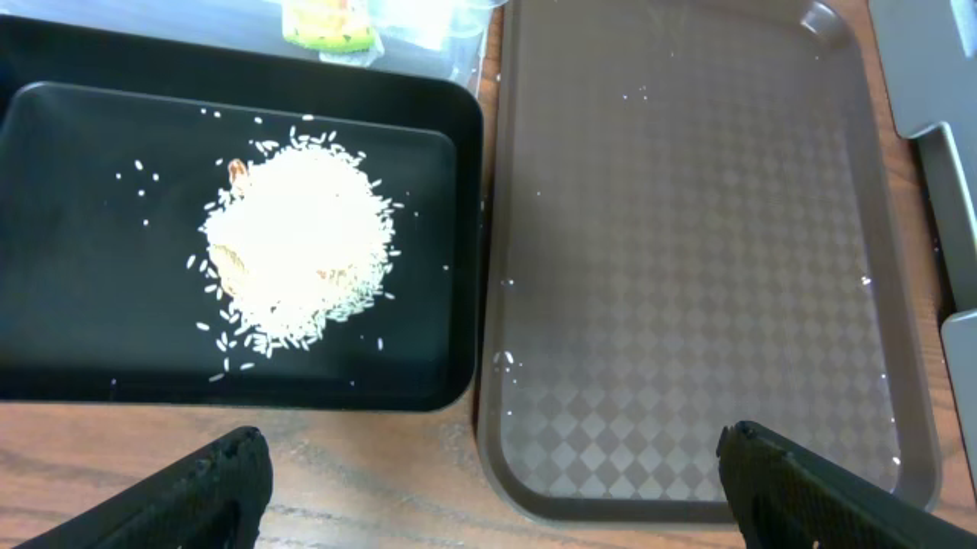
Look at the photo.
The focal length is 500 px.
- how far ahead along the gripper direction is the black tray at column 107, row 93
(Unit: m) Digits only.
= 0.230
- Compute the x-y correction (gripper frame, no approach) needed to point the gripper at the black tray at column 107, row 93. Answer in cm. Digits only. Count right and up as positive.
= (-22.3, 4.2)
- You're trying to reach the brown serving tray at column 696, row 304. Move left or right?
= right
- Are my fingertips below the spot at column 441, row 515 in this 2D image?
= no
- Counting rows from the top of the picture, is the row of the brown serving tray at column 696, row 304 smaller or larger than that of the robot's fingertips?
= smaller
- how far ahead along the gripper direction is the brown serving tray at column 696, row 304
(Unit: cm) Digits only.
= 21.2
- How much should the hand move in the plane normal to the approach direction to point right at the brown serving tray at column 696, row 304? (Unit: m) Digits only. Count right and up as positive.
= (0.134, -0.087)
